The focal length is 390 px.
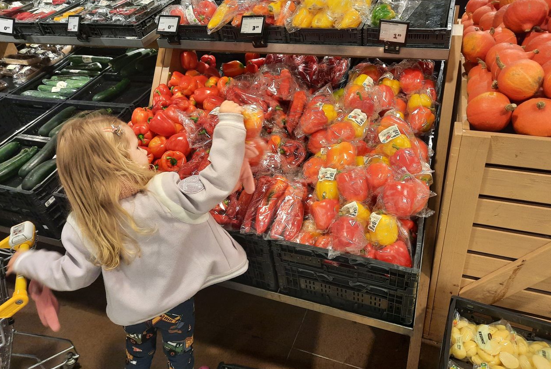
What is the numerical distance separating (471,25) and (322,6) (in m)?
1.01

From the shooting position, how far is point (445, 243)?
161 centimetres

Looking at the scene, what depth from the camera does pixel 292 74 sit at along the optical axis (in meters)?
2.35

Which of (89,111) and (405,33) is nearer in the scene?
(405,33)

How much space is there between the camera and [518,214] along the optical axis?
4.74 feet

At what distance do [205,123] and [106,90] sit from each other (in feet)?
4.21

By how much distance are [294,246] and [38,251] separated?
1.02m

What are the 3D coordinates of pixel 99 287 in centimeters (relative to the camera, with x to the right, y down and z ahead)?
(-133, 77, 296)

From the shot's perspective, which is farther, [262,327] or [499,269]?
[262,327]

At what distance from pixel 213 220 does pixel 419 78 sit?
130 cm

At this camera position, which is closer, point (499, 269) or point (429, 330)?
point (499, 269)

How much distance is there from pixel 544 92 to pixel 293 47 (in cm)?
108

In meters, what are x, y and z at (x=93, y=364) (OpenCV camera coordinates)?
(-1.14, 1.12, 2.44)

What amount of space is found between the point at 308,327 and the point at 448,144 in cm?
139

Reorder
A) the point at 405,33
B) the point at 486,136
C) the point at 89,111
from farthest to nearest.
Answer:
the point at 89,111, the point at 405,33, the point at 486,136

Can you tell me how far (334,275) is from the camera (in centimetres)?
164

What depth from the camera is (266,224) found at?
1700 mm

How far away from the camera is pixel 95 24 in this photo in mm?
2402

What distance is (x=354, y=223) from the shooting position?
1.57m

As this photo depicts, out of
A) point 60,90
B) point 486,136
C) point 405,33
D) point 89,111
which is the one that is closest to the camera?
point 486,136

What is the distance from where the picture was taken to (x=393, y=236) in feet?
5.10

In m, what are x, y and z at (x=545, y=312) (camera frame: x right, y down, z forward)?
(1.19, 0.57, 1.72)

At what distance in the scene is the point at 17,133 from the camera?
288cm
